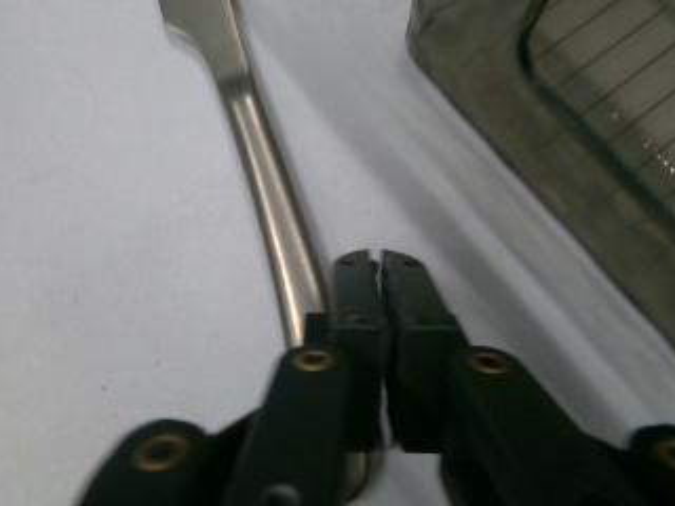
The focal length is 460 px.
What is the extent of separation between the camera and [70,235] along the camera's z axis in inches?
4.88

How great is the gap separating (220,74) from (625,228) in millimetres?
113

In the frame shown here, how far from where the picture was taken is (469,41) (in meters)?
0.105

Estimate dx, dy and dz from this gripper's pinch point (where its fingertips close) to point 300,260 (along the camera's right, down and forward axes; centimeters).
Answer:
(-1.6, -0.7, 0.8)

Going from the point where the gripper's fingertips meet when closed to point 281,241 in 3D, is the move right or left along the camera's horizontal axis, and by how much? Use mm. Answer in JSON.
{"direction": "left", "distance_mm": 22}

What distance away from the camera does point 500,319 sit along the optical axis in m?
0.116

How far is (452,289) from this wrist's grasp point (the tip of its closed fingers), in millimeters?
24

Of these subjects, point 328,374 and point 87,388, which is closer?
point 328,374

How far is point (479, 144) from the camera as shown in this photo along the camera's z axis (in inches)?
5.01

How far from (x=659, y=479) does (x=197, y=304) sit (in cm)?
10.0

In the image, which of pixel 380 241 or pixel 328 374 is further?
pixel 380 241

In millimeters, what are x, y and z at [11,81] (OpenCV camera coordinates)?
(-99, -52, 136)

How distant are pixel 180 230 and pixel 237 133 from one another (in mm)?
32

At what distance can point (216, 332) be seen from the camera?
117mm

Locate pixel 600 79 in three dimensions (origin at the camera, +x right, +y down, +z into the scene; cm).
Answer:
(7.5, -5.0, 13.1)

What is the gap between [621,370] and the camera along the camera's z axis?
0.370 feet

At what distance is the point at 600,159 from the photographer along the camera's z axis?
9.4 centimetres

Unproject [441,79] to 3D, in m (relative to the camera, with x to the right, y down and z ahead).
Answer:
(0.028, -0.047, 0.125)

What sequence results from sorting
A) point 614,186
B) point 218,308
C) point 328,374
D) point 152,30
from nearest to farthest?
point 328,374
point 614,186
point 218,308
point 152,30

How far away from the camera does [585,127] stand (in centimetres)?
9.2

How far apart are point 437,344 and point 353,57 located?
9.5 cm

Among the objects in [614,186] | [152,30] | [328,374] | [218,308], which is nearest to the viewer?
[328,374]

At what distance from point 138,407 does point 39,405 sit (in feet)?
0.085

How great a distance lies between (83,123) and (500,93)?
115 millimetres

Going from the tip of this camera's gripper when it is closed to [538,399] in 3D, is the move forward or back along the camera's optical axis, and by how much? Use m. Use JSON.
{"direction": "back", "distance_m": 0.051}

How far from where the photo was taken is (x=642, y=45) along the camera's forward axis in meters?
0.133
